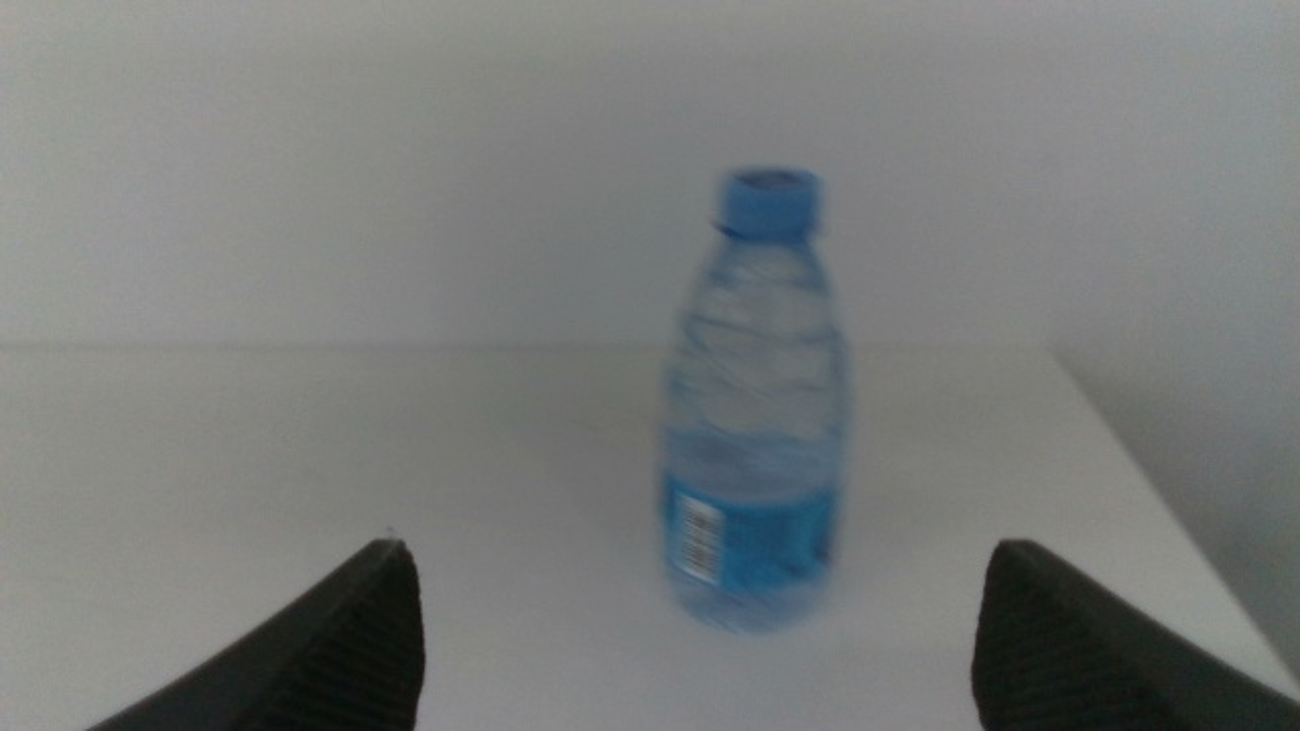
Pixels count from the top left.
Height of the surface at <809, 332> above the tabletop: 11.4 cm
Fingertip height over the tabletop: 15.2 cm
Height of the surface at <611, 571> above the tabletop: 0.0 cm
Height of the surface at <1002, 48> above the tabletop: 17.1 cm
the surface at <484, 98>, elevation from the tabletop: 14.9 cm
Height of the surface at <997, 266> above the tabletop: 5.5 cm
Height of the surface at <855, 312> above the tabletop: 2.7 cm
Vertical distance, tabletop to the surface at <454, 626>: 0.0 cm
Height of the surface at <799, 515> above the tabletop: 5.2 cm
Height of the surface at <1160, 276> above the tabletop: 5.0 cm
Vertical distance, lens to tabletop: 23.3 cm
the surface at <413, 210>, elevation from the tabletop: 8.9 cm
